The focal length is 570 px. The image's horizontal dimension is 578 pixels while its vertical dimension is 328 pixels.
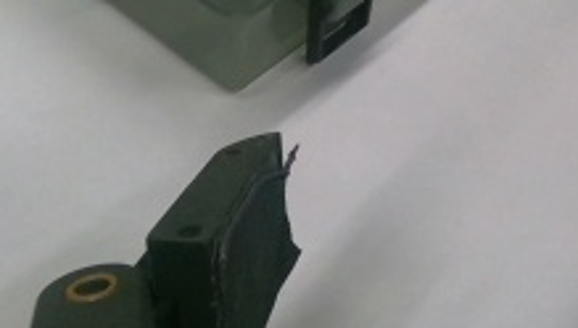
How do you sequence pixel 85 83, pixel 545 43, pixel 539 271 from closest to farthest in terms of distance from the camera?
pixel 539 271, pixel 85 83, pixel 545 43

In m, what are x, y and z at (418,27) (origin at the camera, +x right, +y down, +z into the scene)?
(0.046, -0.048, 0.197)

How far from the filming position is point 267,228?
92mm

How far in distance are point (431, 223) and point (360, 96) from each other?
0.154 feet

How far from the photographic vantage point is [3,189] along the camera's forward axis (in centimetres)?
15.2

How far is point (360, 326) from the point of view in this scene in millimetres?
137

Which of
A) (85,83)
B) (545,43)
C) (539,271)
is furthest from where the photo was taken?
(545,43)

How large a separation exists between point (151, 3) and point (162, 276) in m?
0.11

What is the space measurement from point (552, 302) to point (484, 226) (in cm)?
2.8

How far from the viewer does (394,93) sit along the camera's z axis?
179 mm

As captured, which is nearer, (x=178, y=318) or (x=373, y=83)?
(x=178, y=318)

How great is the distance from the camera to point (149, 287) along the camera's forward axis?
74 millimetres

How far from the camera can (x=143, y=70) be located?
6.92 inches

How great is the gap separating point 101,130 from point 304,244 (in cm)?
6.2

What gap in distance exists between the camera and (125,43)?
0.593 ft

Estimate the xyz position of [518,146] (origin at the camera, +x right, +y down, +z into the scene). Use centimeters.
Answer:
(7.2, -0.5, 17.2)

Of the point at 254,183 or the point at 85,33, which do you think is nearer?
the point at 254,183

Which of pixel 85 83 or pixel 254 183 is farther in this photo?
pixel 85 83

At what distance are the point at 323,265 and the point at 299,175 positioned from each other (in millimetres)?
27

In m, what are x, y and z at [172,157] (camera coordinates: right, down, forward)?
(-0.030, -0.002, 0.160)

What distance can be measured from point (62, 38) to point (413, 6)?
0.372 feet

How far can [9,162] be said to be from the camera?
0.512ft

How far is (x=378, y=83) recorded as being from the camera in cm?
18.1
